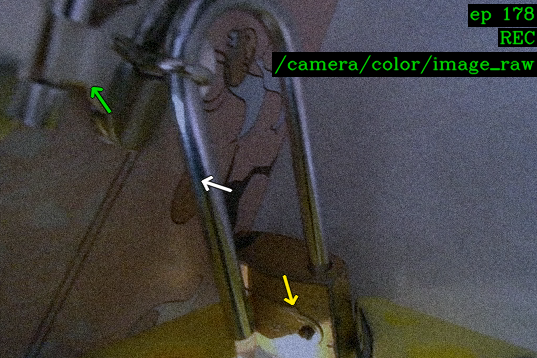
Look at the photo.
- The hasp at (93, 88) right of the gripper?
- No.
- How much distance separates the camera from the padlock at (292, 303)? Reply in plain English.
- Roughly 8.3 centimetres.
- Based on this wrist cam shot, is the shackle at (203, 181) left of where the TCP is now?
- Yes.
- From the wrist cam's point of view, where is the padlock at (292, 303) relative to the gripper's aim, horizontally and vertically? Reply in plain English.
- Slide 0.2 centimetres to the left and 1.0 centimetres up.
